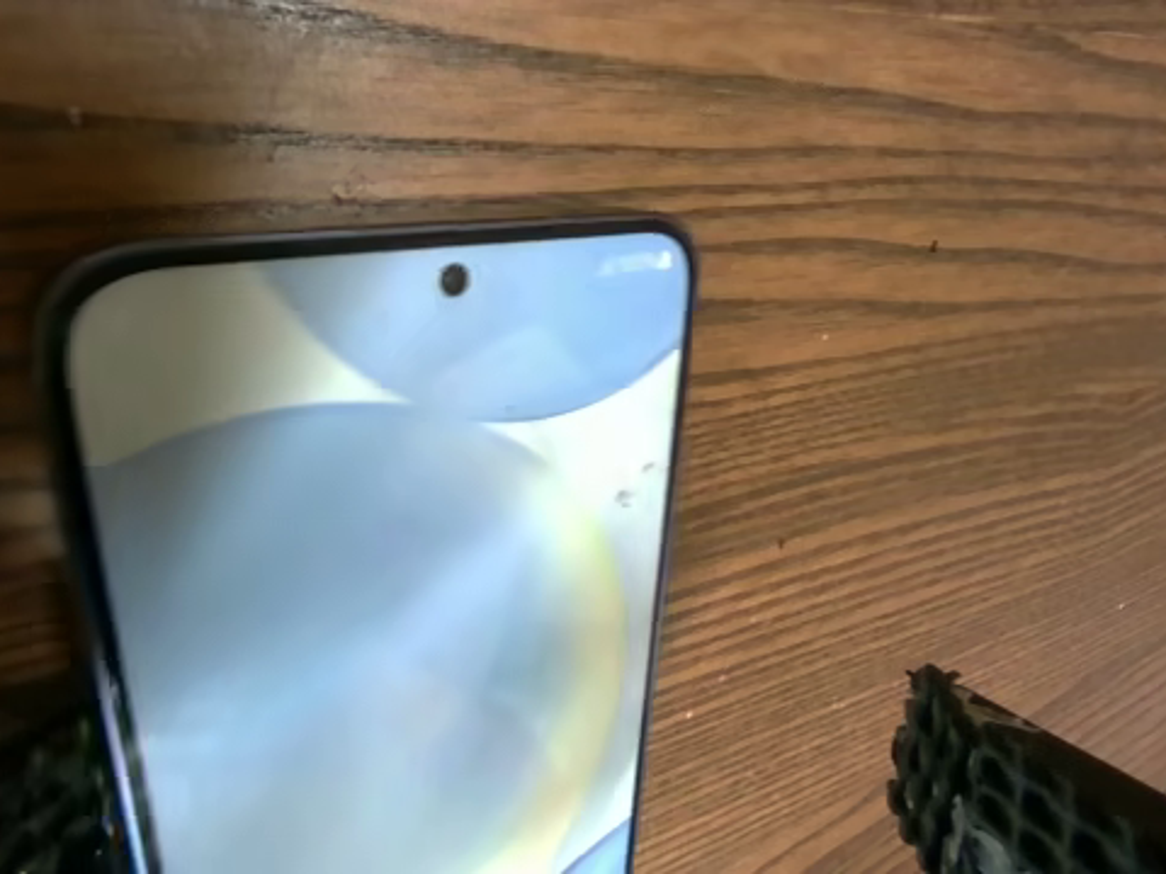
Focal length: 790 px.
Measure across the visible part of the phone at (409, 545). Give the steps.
Actual span: about 8.1 cm
Edges: (69, 545), (664, 545)
Span in the image = 664 - 69 = 595 px
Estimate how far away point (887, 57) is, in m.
0.12
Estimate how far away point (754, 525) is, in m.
0.14
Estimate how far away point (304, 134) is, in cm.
8.3
